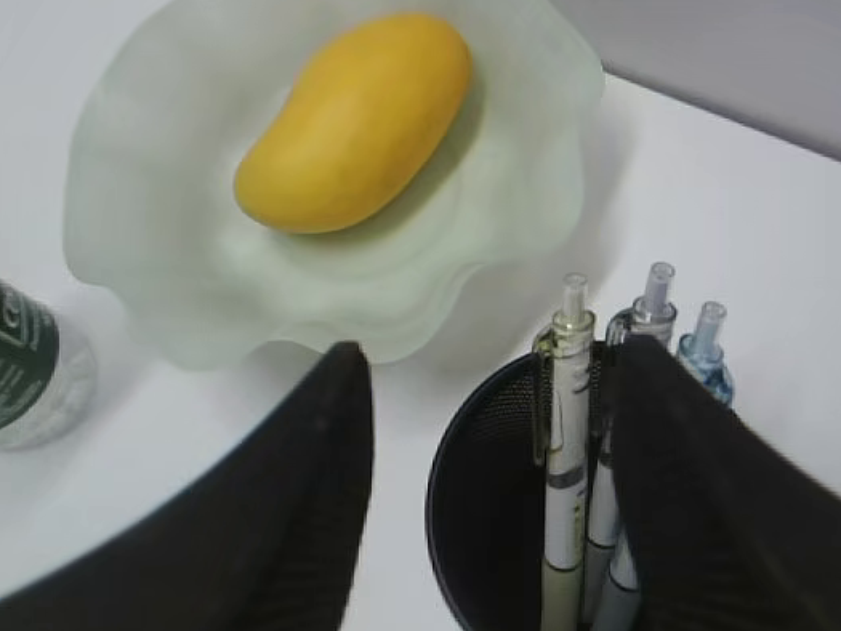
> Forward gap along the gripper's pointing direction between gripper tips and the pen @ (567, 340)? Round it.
Something like 6 cm.
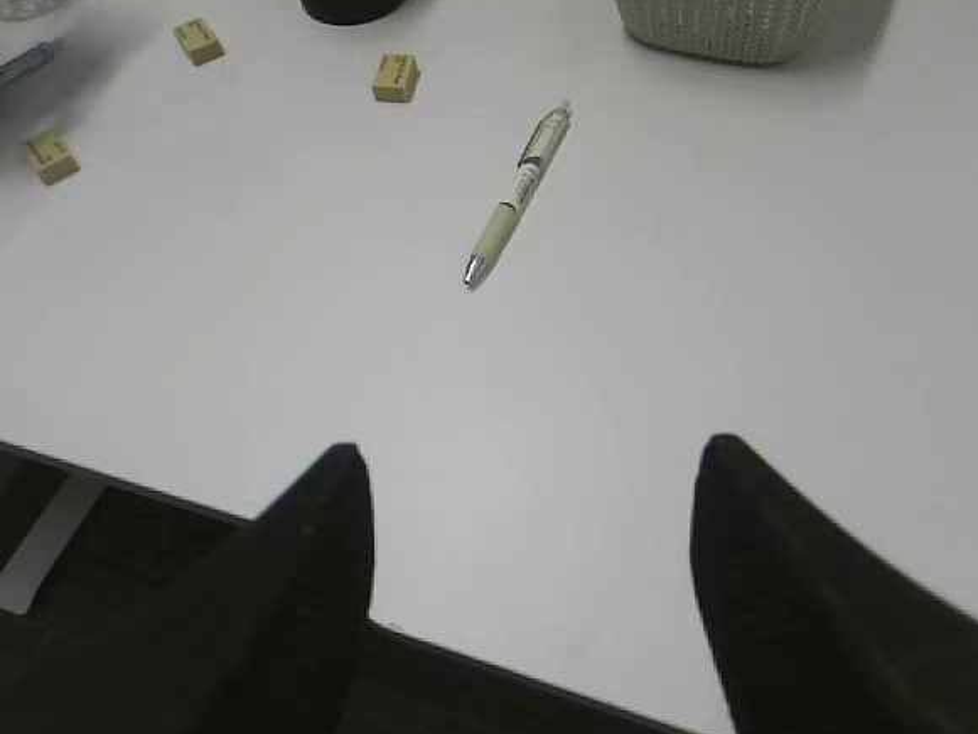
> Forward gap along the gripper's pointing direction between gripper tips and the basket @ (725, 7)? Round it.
Something like 40 cm.
